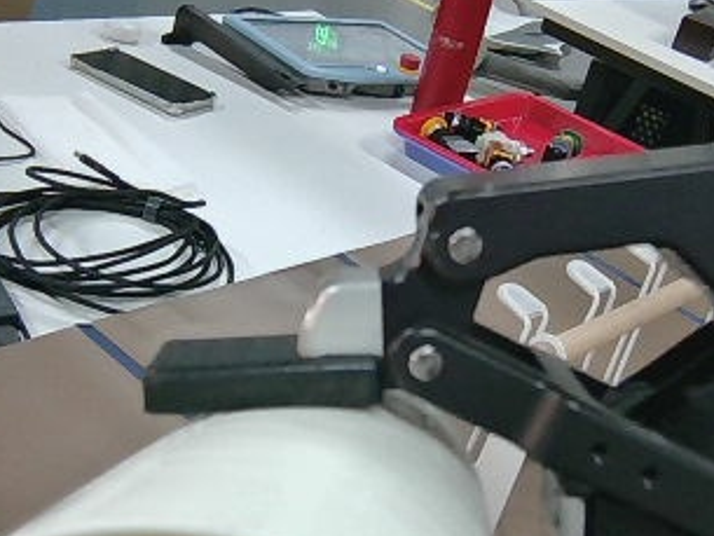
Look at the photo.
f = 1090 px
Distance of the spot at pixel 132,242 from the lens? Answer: Approx. 96.5 cm
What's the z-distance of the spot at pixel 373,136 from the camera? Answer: Approx. 133.2 cm
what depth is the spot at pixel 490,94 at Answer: Approx. 151.7 cm
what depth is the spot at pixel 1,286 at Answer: Approx. 81.8 cm
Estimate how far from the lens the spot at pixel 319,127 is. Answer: Approx. 132.0 cm
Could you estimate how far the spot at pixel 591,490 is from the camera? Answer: Approx. 17.2 cm
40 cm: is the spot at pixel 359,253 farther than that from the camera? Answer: Yes
